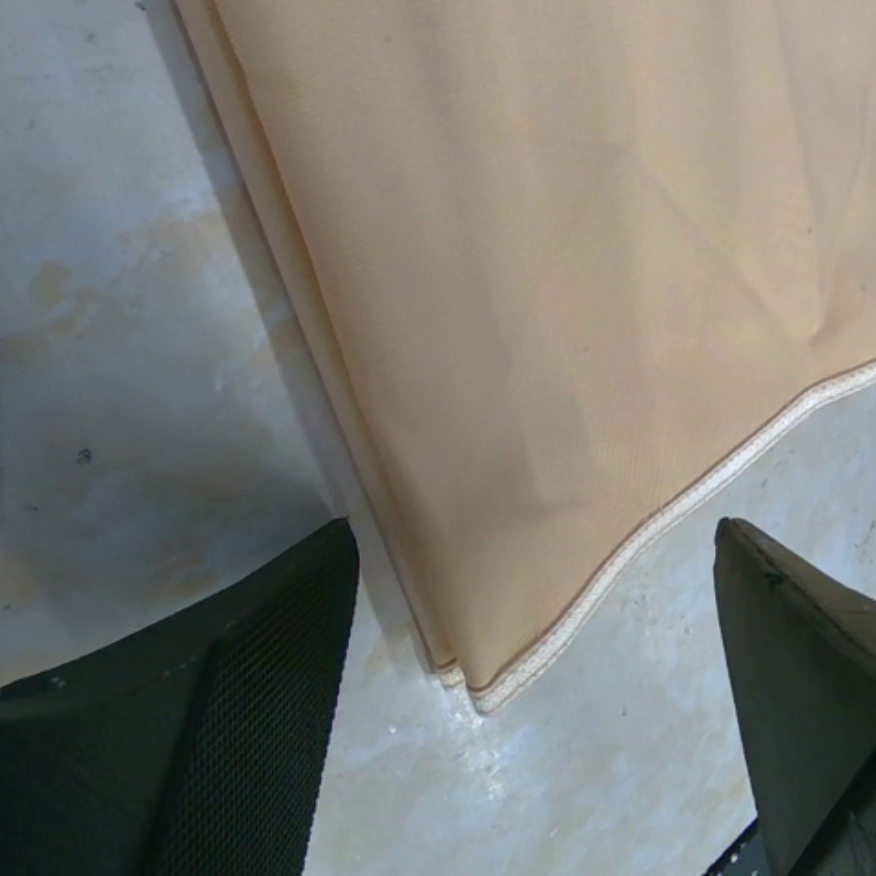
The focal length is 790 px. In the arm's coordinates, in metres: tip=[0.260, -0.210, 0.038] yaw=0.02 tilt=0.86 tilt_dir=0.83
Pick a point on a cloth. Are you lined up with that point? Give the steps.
Cloth: pixel (621, 205)
Going straight down, the gripper lands at: (478, 511)
Offset right in the image ≈ 0.041 m
Offset up in the image ≈ 0.060 m
Image right, in the arm's axes = (cos(yaw), sin(yaw)) = (cos(0.02), sin(0.02)) = (1.000, 0.020)
Image up, in the arm's axes = (-sin(yaw), cos(yaw)) = (-0.020, 1.000)
Move = offset right × image right + offset up × image up = 0.041 × (1.000, 0.020) + 0.060 × (-0.020, 1.000) = (0.040, 0.061) m
Target = tip + move = (0.260, -0.210) + (0.040, 0.061) = (0.300, -0.149) m
Distance to move = √(0.040² + 0.061²) = 0.073 m
Lined up (within 0.02 m)? 0.073 ≥ 0.02, so no
